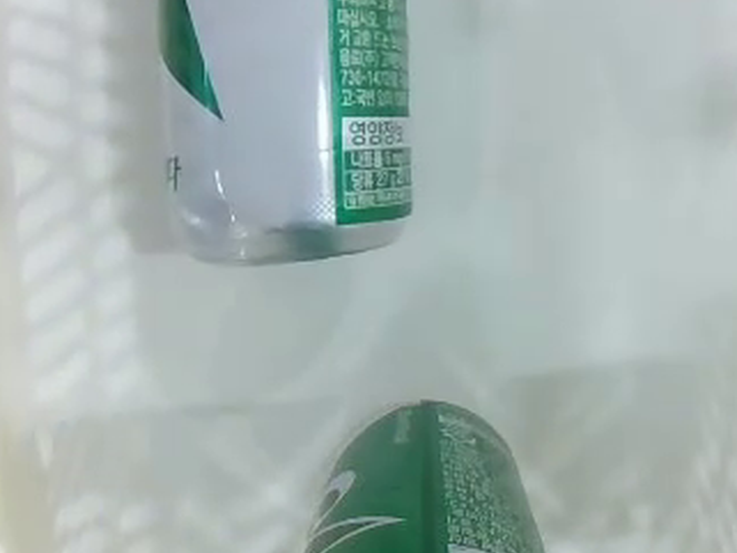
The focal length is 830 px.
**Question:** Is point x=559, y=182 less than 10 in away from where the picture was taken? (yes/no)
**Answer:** yes

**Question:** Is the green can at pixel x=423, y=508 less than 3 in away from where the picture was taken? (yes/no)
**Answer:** no

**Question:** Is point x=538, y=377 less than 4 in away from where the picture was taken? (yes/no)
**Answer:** no

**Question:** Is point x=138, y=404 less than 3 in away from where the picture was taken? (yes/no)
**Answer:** no

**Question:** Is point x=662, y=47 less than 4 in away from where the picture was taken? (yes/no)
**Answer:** no

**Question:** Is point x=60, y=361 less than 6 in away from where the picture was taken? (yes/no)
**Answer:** no

